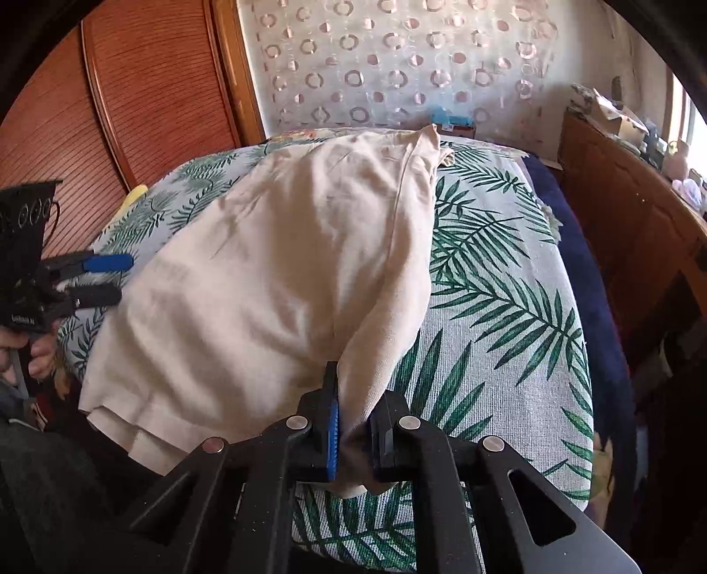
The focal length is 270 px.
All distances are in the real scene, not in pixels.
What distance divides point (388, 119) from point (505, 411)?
2075 mm

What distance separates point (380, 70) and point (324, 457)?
2.103 meters

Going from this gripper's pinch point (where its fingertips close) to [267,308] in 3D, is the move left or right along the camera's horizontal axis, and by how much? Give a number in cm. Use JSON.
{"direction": "left", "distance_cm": 4.8}

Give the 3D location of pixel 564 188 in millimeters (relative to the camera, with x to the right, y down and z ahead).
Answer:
(1412, -748, 1282)

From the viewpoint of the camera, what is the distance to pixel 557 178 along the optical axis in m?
1.308

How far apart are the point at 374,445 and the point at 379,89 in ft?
6.889

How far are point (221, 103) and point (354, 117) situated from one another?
1058 mm

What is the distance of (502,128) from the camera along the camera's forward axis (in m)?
1.372

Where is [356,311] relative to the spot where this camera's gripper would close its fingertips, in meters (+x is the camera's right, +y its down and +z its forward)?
(0.002, -0.032, 0.006)

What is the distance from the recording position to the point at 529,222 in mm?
197

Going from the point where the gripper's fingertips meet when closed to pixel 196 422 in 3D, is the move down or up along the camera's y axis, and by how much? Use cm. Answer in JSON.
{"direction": "down", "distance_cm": 2.4}

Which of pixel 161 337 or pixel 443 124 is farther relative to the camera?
pixel 443 124

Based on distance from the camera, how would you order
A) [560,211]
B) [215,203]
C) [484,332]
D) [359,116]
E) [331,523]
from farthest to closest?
[359,116] → [560,211] → [215,203] → [484,332] → [331,523]

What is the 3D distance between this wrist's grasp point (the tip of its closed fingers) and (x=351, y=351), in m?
0.024

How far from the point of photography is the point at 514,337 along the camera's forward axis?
5.20 inches

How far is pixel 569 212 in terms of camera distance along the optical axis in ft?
2.162

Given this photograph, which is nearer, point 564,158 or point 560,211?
point 560,211

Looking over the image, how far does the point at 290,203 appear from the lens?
212 millimetres

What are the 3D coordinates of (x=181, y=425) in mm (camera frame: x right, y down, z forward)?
(-87, 64, 111)

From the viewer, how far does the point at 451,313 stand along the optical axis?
0.146 m

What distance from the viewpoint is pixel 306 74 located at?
1507 mm

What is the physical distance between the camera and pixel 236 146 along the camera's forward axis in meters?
1.203

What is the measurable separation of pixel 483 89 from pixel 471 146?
164.8 centimetres

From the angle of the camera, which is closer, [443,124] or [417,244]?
[417,244]

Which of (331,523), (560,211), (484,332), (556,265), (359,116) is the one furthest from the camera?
(359,116)

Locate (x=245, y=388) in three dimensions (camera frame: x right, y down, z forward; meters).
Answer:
(-0.050, 0.041, 0.119)
